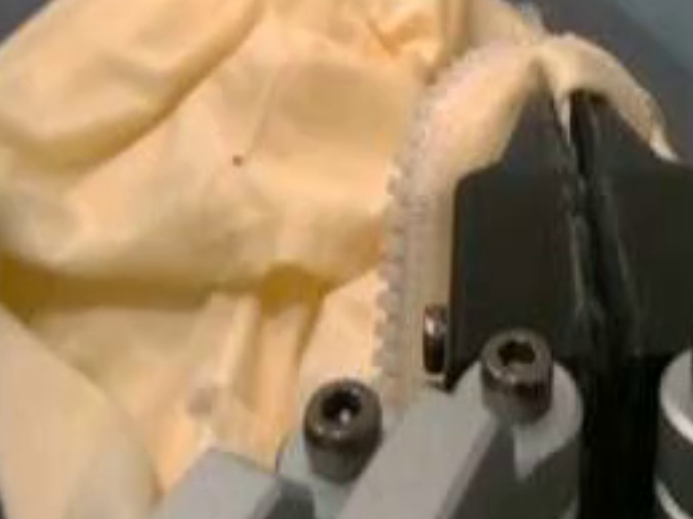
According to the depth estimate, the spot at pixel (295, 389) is 35.7 cm from the camera.
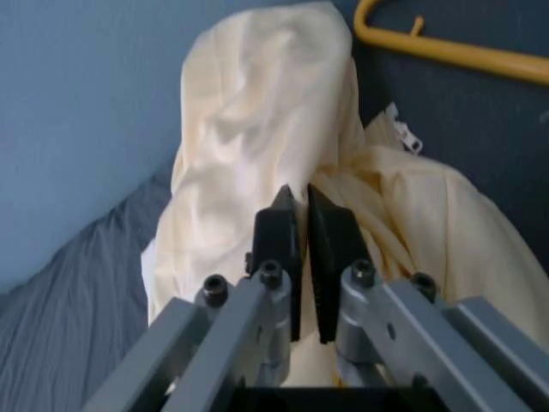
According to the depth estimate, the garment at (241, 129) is 19.7 cm from the camera.
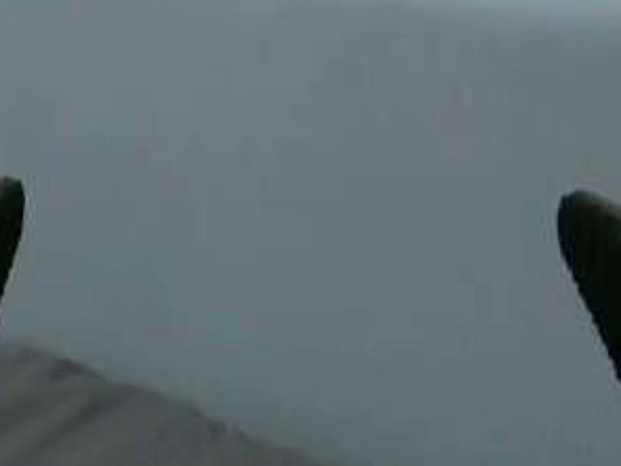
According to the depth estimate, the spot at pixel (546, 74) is 58.3 cm from the camera.
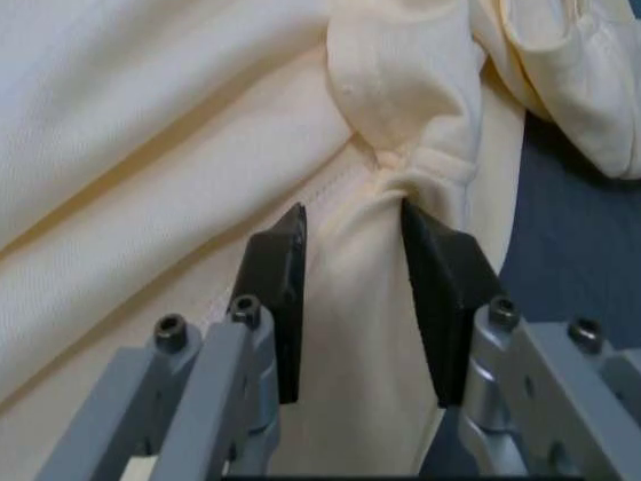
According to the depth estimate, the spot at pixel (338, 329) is 14.6 cm from the camera.
